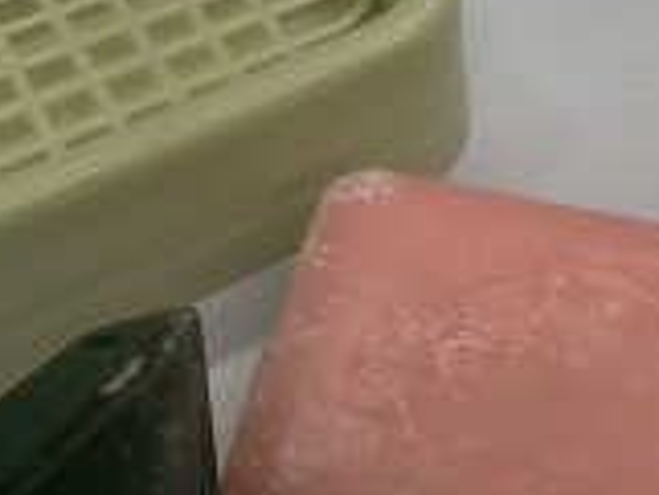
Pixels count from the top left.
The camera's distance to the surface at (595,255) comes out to 9 cm.
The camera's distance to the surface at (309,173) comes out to 14 cm.
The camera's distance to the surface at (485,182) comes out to 15 cm.
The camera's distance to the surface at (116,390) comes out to 8 cm.
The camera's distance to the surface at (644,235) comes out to 10 cm.
